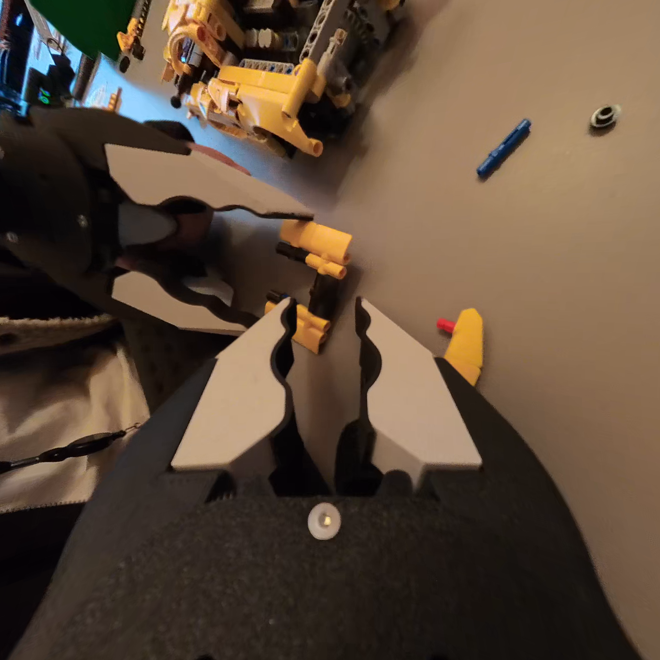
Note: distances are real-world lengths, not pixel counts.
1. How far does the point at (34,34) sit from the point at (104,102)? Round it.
53 in.
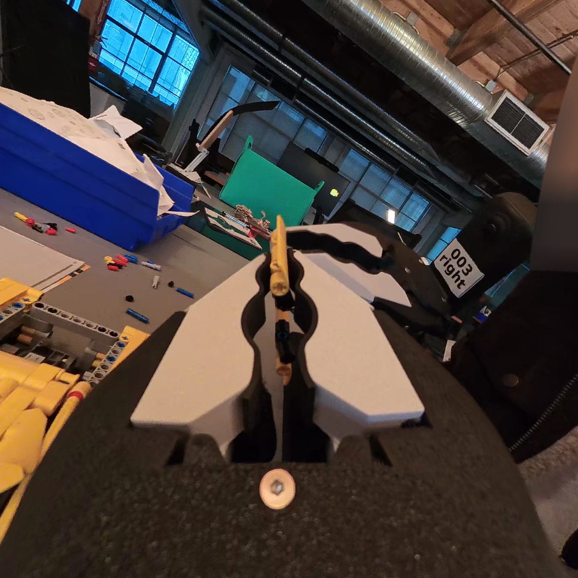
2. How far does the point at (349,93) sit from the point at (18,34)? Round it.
199 in.
